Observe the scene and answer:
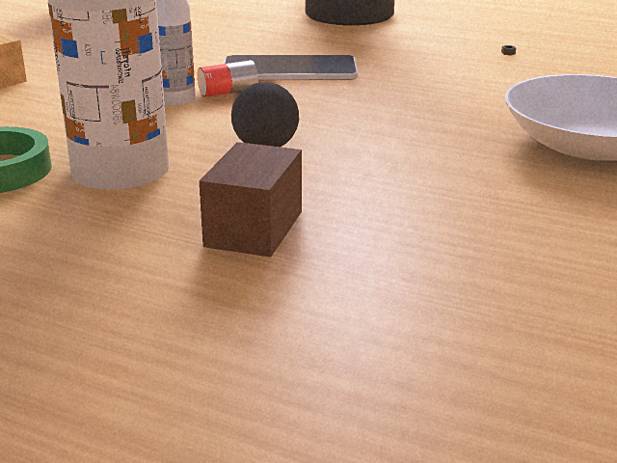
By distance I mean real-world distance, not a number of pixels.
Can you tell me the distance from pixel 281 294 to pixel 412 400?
5.53 inches

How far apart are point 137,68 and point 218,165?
123 mm

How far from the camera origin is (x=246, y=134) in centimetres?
81.5

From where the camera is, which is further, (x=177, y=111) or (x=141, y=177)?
(x=177, y=111)

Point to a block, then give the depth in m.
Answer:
(251, 199), 0.643 m

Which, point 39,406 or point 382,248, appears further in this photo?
point 382,248

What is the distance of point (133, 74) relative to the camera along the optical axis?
0.728 meters

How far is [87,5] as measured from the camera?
692 millimetres

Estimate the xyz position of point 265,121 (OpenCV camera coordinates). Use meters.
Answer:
(-0.039, -0.101, 0.804)

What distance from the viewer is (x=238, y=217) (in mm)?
654

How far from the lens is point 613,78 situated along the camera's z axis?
2.976ft

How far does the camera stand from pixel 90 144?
0.749m

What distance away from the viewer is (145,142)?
760 millimetres

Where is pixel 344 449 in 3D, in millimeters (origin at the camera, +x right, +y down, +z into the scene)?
(20, 118, 475)

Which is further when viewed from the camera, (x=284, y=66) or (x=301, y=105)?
(x=284, y=66)

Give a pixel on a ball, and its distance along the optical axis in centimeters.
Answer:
[265,115], 80.3 centimeters

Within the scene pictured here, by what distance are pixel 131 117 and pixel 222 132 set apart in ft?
0.514

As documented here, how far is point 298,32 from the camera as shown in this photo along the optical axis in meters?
1.220

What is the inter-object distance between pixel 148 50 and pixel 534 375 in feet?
1.349
